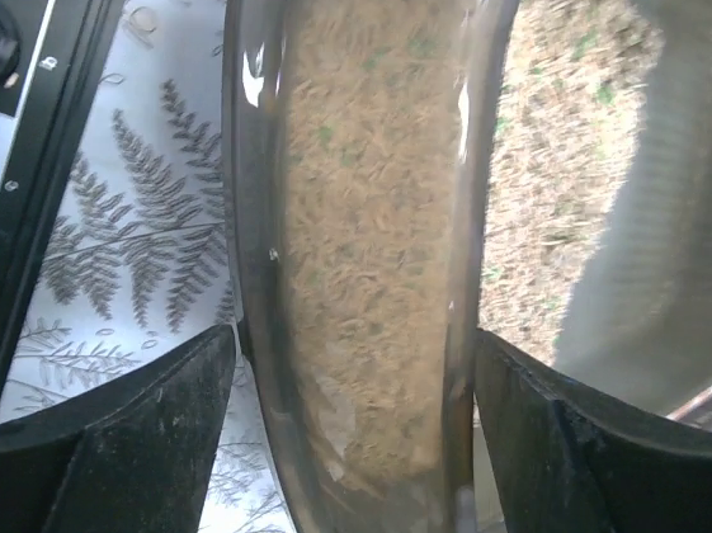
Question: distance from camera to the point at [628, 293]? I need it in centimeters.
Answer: approximately 33.1 centimeters

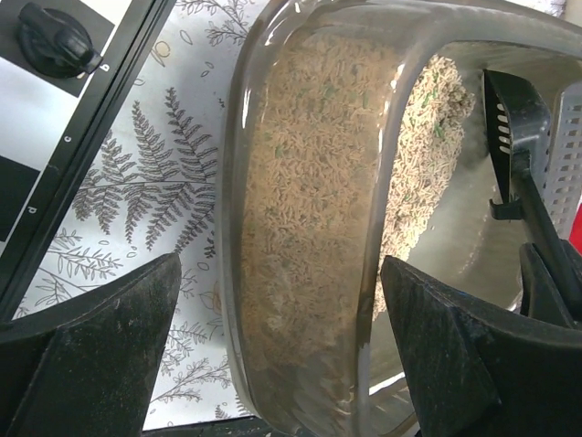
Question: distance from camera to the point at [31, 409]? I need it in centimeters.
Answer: approximately 6.4 centimeters

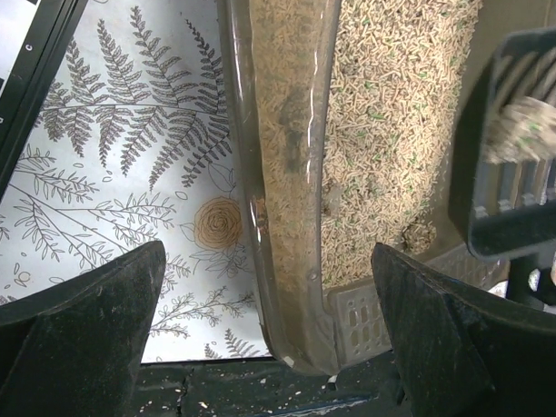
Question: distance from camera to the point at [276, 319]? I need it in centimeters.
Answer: approximately 21.1 centimeters

